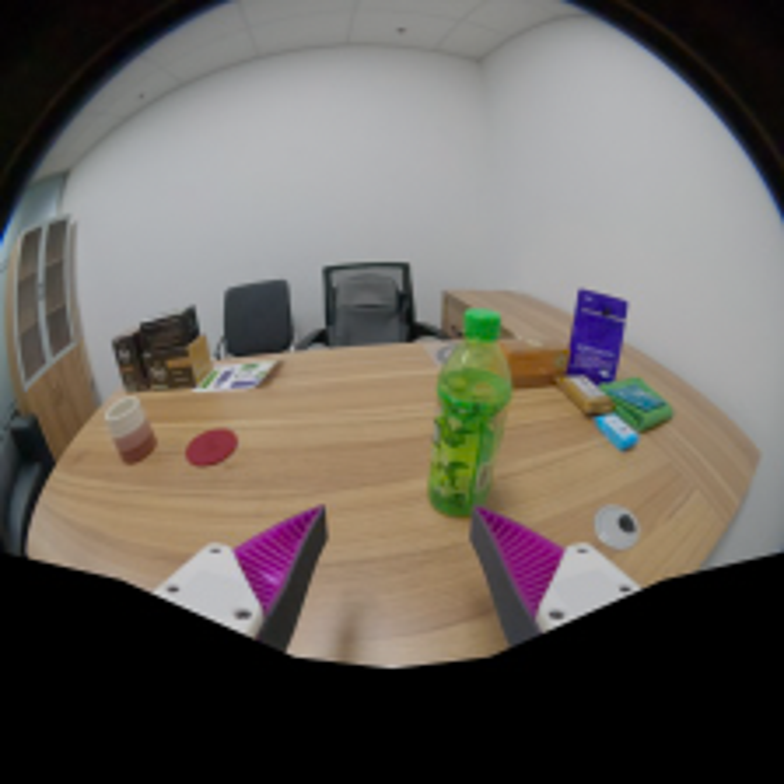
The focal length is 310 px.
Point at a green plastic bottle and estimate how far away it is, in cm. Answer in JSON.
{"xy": [474, 386], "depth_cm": 20.5}
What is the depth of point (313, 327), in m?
2.043
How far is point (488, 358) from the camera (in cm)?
20.5
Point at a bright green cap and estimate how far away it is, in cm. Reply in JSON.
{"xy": [481, 323], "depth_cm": 19.6}
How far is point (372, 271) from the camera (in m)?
1.611
